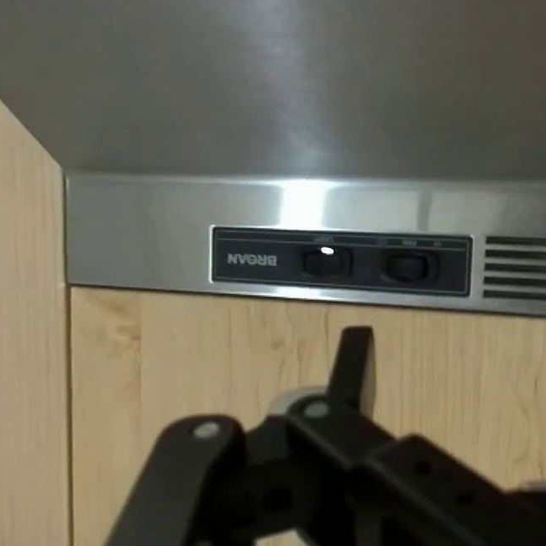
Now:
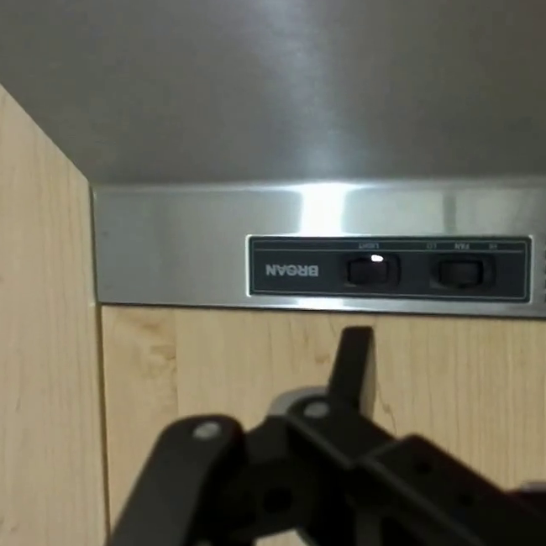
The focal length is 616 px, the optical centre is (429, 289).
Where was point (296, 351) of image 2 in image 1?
[254, 335]
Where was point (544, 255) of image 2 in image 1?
[484, 254]
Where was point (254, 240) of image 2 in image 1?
[217, 230]
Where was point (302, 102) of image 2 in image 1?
[260, 104]
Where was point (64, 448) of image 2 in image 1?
[30, 422]
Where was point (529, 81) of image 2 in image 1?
[462, 95]
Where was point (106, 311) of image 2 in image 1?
[75, 292]
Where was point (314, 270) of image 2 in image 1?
[273, 260]
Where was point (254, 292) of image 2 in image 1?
[216, 279]
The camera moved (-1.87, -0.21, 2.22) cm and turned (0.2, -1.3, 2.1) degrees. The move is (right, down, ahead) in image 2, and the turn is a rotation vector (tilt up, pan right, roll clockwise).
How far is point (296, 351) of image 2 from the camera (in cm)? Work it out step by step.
In image 1: (254, 335)
Lens distortion: small
With the camera's turn undone = (254, 335) rotated by (-0.2, 1.3, -2.1) degrees = (271, 343)
Parallax in x = 271 − 296 = -25 px
Pixels from centre = 271 − 429 = -158 px
Depth = (focal length × move right − pixels from centre × move ahead) / parallax = (616 × (-1.87) − (-158) × 2.22) / (-25) = (-1151.92 − (-350.76)) / (-25) = -801.16 / (-25) = 32.0 cm
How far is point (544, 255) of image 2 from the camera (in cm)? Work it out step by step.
In image 1: (484, 254)
Lens distortion: small
With the camera's turn undone = (484, 254) rotated by (-0.2, 1.3, -2.1) degrees = (497, 254)
Parallax in x = 497 − 544 = -47 px
Pixels from centre = 497 − 429 = 68 px
Depth = (focal length × move right − pixels from centre × move ahead) / parallax = (616 × (-1.87) − 68 × 2.22) / (-47) = (-1151.92 − 150.96) / (-47) = -1302.88 / (-47) = 27.7 cm
